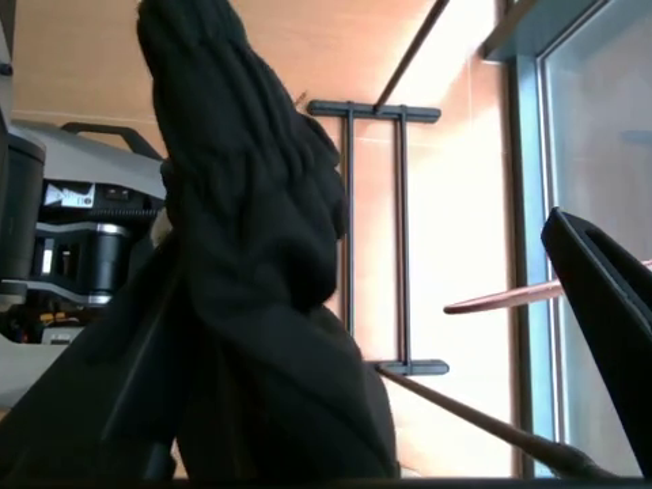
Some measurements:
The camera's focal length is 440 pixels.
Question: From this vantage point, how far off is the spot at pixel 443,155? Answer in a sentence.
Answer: The spot at pixel 443,155 lies at roughly 4.4 ft from the camera.

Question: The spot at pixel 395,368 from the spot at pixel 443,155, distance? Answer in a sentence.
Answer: The distance of the spot at pixel 395,368 from the spot at pixel 443,155 is about 2.2 ft.

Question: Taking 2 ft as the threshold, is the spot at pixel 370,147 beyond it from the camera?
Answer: Yes

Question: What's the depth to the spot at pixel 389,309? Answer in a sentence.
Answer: The spot at pixel 389,309 lies at roughly 4.1 ft from the camera.

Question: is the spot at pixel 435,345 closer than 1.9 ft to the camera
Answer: No

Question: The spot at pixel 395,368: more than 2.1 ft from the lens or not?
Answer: Yes

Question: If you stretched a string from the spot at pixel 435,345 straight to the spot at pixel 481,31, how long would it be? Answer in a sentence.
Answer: The vector from the spot at pixel 435,345 to the spot at pixel 481,31 has a length of 3.4 ft.

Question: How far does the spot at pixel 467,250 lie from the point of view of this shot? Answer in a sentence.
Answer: The spot at pixel 467,250 is at a depth of 4.3 ft.

